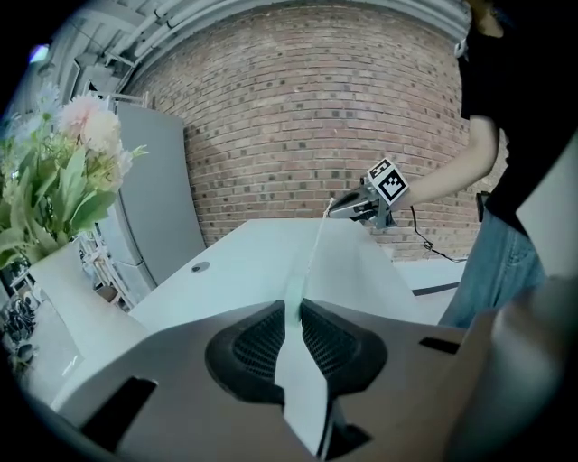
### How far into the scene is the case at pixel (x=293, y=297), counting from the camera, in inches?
~4.4 in

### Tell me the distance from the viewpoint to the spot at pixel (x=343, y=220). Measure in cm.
~68.3 cm

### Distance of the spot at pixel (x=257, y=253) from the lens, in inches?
~16.8 in

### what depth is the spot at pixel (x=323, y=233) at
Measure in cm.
~54.3 cm

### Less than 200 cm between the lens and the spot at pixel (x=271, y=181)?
yes

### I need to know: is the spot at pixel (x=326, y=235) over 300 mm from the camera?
yes

